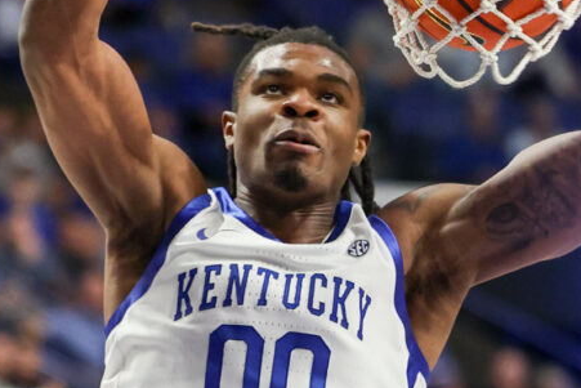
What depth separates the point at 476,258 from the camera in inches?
237

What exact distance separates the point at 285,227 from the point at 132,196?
388 millimetres

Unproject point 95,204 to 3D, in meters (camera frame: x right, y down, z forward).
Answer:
(-0.35, 0.02, 5.61)

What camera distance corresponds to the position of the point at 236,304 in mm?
5371

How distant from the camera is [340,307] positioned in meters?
5.46

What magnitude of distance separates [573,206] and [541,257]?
0.15 meters

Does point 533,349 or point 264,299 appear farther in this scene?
point 533,349

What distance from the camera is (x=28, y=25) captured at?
5271mm

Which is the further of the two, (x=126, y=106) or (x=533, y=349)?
(x=533, y=349)

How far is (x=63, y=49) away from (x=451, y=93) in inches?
399

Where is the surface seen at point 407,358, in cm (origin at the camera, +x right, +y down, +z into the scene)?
(21, 30, 563)

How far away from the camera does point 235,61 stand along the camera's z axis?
15.7m

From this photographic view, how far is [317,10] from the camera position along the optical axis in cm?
1581

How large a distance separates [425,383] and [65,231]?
30.5ft

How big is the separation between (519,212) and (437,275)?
0.20 metres

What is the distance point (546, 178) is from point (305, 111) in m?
0.57

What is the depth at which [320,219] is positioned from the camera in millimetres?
5922

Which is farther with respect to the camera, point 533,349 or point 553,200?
point 533,349

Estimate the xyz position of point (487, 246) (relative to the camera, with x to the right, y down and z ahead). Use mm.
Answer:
(381, 102, 6008)

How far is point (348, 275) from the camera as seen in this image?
5586mm

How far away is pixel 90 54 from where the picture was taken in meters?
5.36
